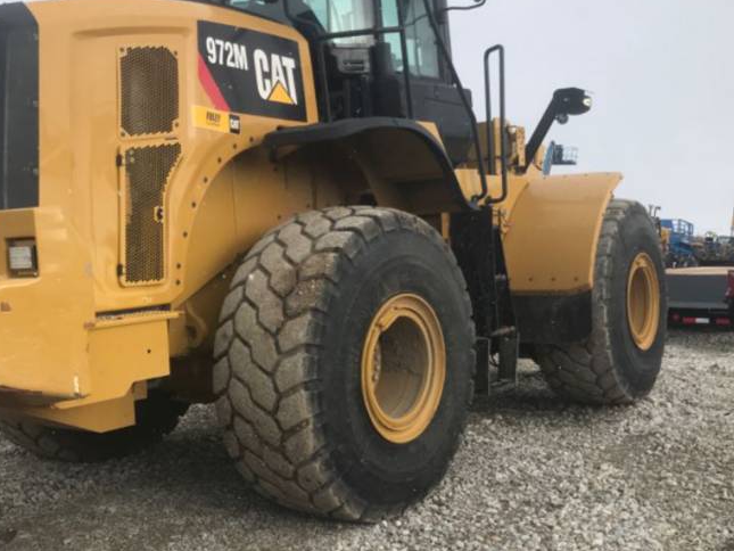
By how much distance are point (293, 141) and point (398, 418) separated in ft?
4.07

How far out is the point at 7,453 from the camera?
16.9 feet

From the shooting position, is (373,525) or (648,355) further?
(648,355)

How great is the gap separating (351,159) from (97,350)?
1782 millimetres

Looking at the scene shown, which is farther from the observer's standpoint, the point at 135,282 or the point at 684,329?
the point at 684,329

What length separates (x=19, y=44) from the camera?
3.33m

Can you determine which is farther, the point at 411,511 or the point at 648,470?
the point at 648,470

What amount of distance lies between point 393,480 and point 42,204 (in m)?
1.73

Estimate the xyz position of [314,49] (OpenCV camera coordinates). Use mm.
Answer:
(-248, -1056, 4557)

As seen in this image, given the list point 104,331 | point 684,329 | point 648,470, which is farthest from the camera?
point 684,329

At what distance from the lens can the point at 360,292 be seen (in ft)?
12.3

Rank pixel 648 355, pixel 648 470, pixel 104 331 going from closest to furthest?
pixel 104 331, pixel 648 470, pixel 648 355

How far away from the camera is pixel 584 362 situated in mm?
5911

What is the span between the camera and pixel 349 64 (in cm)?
470

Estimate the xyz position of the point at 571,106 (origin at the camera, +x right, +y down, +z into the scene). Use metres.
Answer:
(1.37, -1.13, 6.66)

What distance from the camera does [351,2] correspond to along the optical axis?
480 centimetres

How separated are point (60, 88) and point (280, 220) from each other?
1.24 meters

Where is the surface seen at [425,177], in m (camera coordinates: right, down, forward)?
(0.28, -0.48, 4.82)

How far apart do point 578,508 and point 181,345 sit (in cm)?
186

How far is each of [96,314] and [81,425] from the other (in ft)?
1.49

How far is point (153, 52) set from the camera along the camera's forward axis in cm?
358

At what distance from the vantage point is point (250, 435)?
3.55m

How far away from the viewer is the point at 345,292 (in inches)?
144
